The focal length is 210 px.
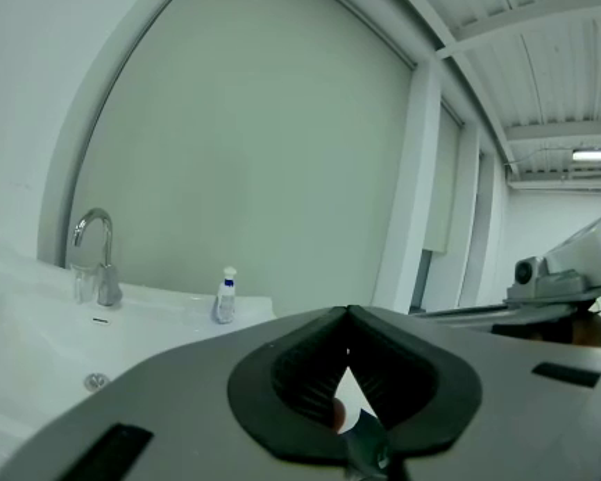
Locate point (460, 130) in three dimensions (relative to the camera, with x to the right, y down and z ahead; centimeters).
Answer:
(174.6, -120.8, 168.2)

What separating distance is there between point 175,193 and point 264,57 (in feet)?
2.26

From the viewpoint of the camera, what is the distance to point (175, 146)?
2.235 feet

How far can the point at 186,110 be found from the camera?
0.67 m

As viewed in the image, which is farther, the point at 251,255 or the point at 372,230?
the point at 372,230

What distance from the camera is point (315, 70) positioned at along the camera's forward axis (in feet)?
2.78

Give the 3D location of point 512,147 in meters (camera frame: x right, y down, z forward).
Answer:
(3.116, -1.325, 1.904)

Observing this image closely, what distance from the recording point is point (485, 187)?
2.06 m

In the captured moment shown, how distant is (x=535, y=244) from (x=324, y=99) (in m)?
4.23

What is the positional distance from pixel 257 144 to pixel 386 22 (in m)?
1.30

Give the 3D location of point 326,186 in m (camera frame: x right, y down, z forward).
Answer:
(0.126, -0.268, 1.002)

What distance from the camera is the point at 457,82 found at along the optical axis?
1.24m

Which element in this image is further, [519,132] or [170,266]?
[519,132]

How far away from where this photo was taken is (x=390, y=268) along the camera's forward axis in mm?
1232

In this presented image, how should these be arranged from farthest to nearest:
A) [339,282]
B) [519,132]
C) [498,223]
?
[498,223], [519,132], [339,282]

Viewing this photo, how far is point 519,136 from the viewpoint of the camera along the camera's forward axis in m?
1.54

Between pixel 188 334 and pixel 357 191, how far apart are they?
0.98 m

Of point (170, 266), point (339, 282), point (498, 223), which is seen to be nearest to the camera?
point (170, 266)

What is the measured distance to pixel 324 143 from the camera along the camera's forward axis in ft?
3.12

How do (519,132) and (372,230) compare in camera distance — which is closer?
(372,230)

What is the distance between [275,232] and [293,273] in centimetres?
21.9

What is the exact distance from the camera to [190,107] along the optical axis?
67.0 cm

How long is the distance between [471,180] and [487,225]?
913 mm
